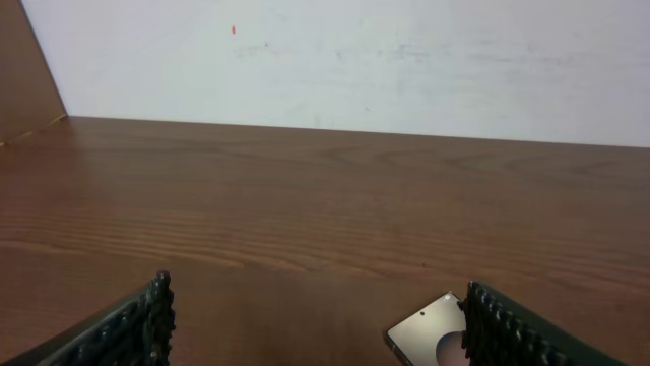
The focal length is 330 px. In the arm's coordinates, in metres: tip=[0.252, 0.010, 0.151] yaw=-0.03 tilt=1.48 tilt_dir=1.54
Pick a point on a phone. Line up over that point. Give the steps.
Phone: at (423, 340)
Where the gripper would land: below the picture
Error right in the picture ~ 0.081 m
Error up in the picture ~ 0.090 m
Picture right, in the arm's axes = (cos(yaw), sin(yaw)) = (cos(-0.03), sin(-0.03)) = (1.000, -0.030)
Picture up, in the arm's axes = (-sin(yaw), cos(yaw)) = (0.030, 1.000)
Move = error right * picture right + error up * picture up = 0.081 * (1.000, -0.030) + 0.090 * (0.030, 1.000) = (0.084, 0.088) m
Target = tip + move = (0.252, 0.010) + (0.084, 0.088) = (0.336, 0.098) m
Distance to move = sqrt(0.084**2 + 0.088**2) = 0.122 m
Lined up already (within 0.02 m)? 0.122 >= 0.02, so no
